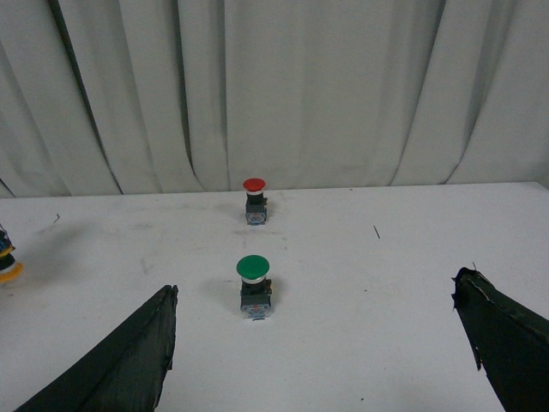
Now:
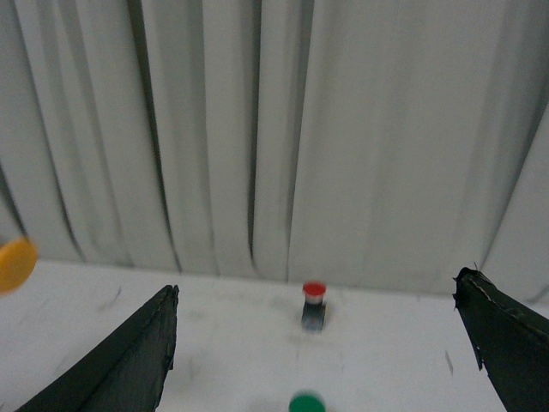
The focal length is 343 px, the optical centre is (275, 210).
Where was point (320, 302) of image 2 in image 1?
[261, 194]
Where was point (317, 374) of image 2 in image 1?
[264, 255]
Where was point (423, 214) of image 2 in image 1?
[348, 106]
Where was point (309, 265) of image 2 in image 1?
[248, 170]
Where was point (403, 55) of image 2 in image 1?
out of view
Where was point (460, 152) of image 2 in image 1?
[377, 39]
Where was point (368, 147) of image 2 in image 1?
[293, 39]
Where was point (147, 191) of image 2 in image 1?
[70, 108]
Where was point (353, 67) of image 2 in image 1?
out of view
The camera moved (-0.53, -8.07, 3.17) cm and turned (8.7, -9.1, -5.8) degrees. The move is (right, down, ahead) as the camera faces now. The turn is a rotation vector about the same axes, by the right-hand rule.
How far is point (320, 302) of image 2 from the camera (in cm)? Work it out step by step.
Match in image 1: (261, 194)
Lens distortion: small
Corrected for the turn = (261, 194) rotated by (-8.7, 9.1, 5.8) degrees = (315, 248)
Shift in y = 248 - 302 = -54 px
Pixels from centre = 248 - 210 = 38 px
Depth = (focal length · move down - pixels from centre · move ahead) / shift = (343 · (-8.07) - 38 · 3.17) / (-54) = (-2768.01 - 120.46) / (-54) = -2888.47 / (-54) = 53.5 cm
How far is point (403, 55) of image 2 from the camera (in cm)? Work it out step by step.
Match in image 1: out of view, so can't triangulate
Estimated depth ≈ 46.3 cm
